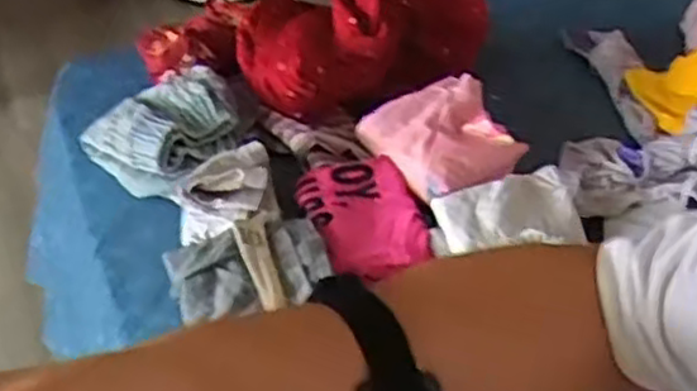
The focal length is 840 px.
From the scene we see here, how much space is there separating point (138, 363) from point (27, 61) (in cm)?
186.7

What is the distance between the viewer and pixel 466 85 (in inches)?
35.59

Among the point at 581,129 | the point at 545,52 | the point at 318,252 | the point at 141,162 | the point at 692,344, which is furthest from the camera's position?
the point at 545,52

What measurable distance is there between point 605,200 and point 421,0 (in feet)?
0.989

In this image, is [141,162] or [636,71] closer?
[141,162]

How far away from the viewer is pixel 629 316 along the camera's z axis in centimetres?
34.4

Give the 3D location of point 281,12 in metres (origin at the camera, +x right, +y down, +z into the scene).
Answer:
(-0.078, -0.212, 0.971)

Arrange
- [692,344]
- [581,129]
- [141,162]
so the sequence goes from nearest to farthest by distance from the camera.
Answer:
[692,344] < [141,162] < [581,129]

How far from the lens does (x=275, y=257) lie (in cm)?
75.2

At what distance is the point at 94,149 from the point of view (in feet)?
2.924

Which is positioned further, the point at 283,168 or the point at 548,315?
the point at 283,168

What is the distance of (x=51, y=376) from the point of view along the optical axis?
22.9 cm

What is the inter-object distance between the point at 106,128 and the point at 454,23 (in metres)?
0.413

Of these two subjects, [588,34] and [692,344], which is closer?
[692,344]

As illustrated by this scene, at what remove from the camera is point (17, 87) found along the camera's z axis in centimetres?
198.6

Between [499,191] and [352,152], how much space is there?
0.174m

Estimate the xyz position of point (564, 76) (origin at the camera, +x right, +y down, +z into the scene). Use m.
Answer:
(0.270, -0.149, 1.039)

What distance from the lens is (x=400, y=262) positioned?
2.477ft

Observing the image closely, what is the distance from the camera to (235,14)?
101.2 centimetres

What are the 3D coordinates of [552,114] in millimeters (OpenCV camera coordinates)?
(236, -94, 964)

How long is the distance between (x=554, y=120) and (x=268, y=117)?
332mm

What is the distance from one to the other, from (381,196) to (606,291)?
1.629 feet

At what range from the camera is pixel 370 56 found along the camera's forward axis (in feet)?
2.881
